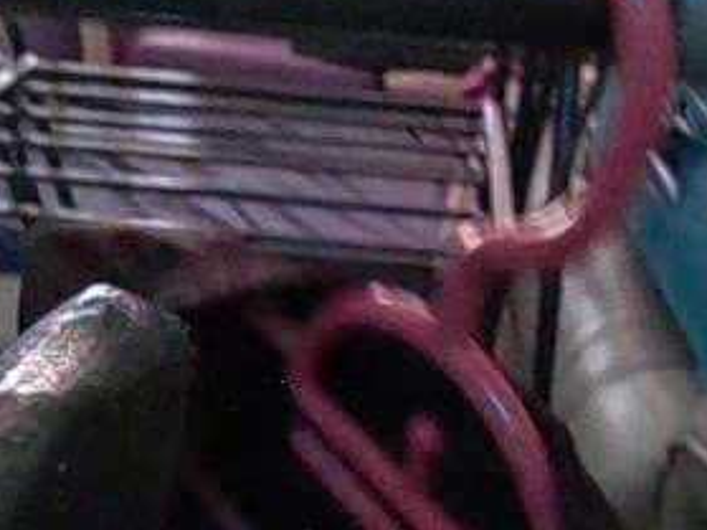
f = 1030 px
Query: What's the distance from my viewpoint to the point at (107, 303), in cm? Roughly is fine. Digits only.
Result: 10
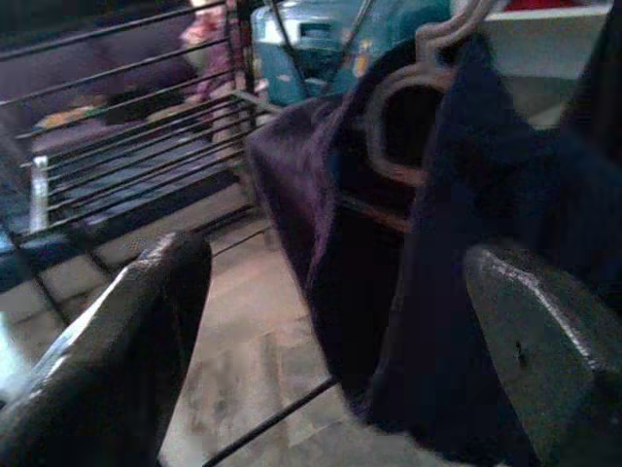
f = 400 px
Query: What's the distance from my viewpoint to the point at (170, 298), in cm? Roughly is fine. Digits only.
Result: 7
